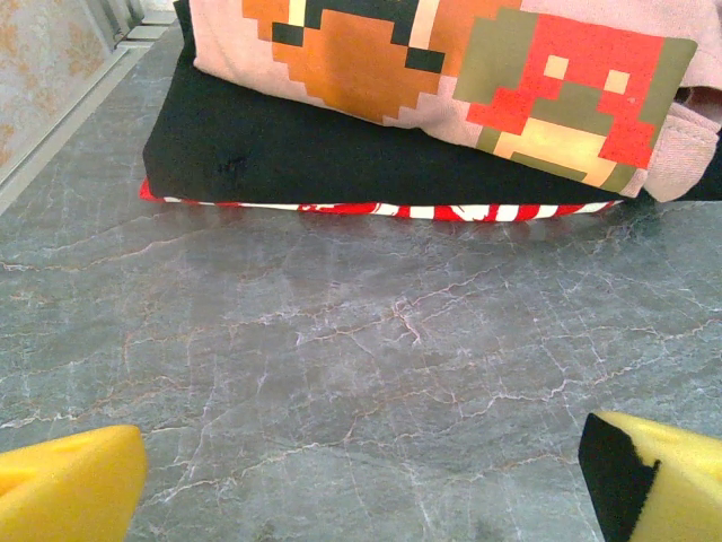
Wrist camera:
Where along the depth axis is the point at (245, 238), counting from the camera?
=> About 219 mm.
The black t-shirt located at (340, 148) — depth?
=> About 190 mm.
How far into the scene is the point at (625, 334), counting from the camera?
=> About 175 mm.
How far away does the point at (408, 282) sit from the point where this was shot?
=> About 197 mm.
Report the depth value at the point at (323, 403).
=> About 165 mm.
Compare the point at (376, 132) with the point at (394, 22): which one is closer to the camera?
=> The point at (394, 22).
Camera distance of the point at (431, 488)?
=> About 146 mm.
